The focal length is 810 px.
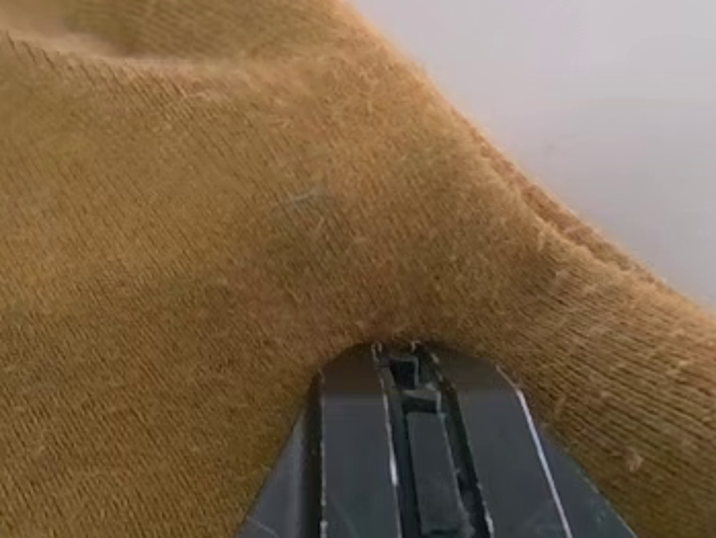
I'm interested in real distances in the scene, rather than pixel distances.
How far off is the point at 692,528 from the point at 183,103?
0.258 feet

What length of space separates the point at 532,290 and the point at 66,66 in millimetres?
69

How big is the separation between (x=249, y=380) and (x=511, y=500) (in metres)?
0.038

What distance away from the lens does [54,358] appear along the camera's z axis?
0.303 ft

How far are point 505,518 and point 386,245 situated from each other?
42mm

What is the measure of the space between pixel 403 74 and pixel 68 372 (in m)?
0.058

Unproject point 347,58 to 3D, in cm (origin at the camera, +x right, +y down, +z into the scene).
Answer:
(-0.2, -2.9, 11.1)

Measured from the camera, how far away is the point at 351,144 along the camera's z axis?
10.3 centimetres

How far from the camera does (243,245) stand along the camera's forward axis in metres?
0.099

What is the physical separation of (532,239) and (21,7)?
0.279 feet

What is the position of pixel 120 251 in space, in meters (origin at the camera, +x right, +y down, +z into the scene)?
(-0.029, -0.002, 0.098)

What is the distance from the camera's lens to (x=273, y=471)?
7.0 centimetres

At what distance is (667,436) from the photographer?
86 millimetres

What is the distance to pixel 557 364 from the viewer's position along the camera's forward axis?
9.3 cm

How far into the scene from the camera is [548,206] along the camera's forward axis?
0.106 m

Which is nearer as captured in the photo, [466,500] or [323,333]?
[466,500]

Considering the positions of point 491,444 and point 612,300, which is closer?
point 491,444

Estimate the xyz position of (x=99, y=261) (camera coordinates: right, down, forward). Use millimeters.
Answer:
(-32, -1, 98)

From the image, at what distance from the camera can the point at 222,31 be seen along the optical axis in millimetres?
116

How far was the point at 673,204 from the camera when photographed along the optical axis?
0.438ft
